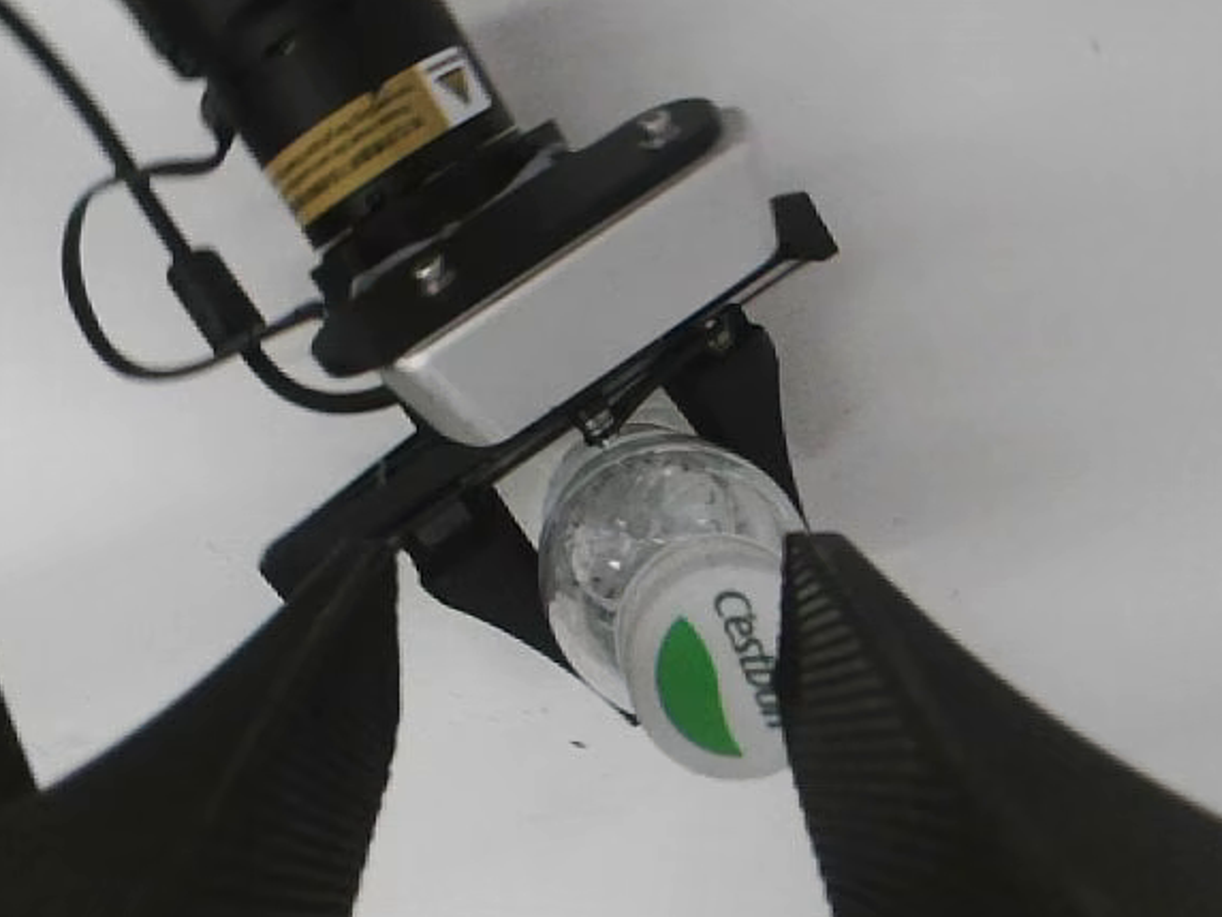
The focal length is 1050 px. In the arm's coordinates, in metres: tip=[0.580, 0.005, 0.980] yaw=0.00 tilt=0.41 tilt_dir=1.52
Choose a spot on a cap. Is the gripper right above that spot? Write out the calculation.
Cap: pixel (714, 674)
Where the gripper would land: (579, 510)
Gap right in the picture ≈ 0.018 m
Gap up in the picture ≈ -0.014 m
Picture right, in the arm's axes = (cos(yaw), sin(yaw)) = (cos(0.00), sin(0.00)) = (1.000, 0.000)
Picture up, in the arm's axes = (-sin(yaw), cos(yaw)) = (0.000, 1.000)
Move = gap right × picture right + gap up × picture up = 0.018 × (1.000, 0.000) + (-0.014) × (0.000, 1.000) = (0.018, -0.014) m
Target = tip + move = (0.580, 0.005) + (0.018, -0.014) = (0.598, -0.009) m
Distance to move = √(0.018² + (-0.014)²) = 0.023 m
Lined up (within 0.02 m)? 0.023 ≥ 0.02, so no
